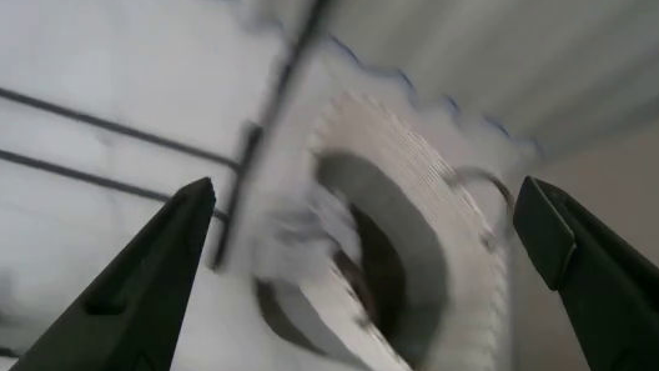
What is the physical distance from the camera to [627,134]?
1.108m

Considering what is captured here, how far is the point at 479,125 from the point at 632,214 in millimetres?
598

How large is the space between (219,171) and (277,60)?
42.2cm

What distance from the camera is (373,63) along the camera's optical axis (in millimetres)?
1319

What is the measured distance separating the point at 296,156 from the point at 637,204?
900mm

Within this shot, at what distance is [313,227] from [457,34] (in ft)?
2.919

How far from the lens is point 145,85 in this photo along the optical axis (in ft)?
3.514

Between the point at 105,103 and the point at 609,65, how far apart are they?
1370 mm

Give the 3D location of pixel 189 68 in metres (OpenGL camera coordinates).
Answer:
(-0.391, 0.325, -1.137)

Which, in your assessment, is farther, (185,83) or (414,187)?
(185,83)

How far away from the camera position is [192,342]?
34.86 inches

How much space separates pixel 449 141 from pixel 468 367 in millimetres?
898

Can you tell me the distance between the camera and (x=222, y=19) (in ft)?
4.069

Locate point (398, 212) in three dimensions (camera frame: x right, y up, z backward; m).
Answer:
(0.154, -0.062, -0.902)

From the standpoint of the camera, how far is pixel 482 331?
2.197 ft

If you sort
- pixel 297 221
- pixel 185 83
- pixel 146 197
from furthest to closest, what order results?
pixel 185 83
pixel 146 197
pixel 297 221

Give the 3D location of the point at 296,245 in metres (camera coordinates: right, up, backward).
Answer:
(-0.045, -0.081, -0.543)

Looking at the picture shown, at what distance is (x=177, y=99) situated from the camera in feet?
3.581

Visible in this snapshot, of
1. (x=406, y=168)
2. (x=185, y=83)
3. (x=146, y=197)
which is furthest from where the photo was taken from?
(x=185, y=83)

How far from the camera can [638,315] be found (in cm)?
11.8

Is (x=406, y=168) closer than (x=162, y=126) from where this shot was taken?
Yes

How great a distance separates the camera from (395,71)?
1.382m

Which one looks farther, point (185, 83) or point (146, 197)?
point (185, 83)
